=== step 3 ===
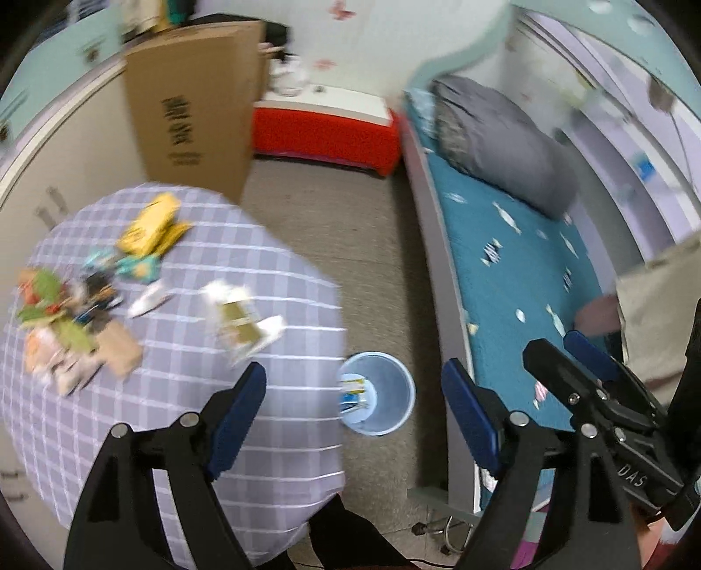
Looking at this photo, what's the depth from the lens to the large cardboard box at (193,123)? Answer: About 70.5 centimetres
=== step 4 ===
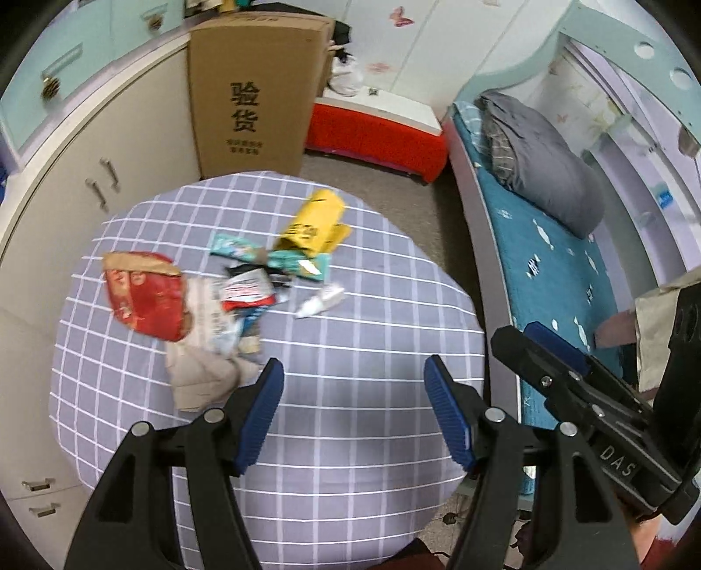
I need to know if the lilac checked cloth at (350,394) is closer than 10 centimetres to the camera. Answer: No
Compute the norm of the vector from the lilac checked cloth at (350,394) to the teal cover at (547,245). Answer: About 121.4 centimetres
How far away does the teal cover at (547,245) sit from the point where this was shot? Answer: About 100.5 centimetres
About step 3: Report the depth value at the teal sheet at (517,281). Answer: About 84.2 centimetres
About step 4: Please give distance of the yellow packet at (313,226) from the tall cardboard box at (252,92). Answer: About 77.1 centimetres
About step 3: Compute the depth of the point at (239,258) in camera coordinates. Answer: About 31.2 centimetres
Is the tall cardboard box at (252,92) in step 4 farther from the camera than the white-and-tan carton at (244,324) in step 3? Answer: Yes
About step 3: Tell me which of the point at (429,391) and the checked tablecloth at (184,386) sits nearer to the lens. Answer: The checked tablecloth at (184,386)
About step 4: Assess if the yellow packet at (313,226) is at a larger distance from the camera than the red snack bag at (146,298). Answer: Yes
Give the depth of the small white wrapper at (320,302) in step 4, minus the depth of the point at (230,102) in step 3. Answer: -39.1 centimetres
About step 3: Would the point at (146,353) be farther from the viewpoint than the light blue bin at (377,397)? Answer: No
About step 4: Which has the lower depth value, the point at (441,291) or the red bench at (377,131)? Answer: The point at (441,291)
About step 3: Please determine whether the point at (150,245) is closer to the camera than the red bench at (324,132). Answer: Yes
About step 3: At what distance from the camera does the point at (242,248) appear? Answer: About 31.9 centimetres
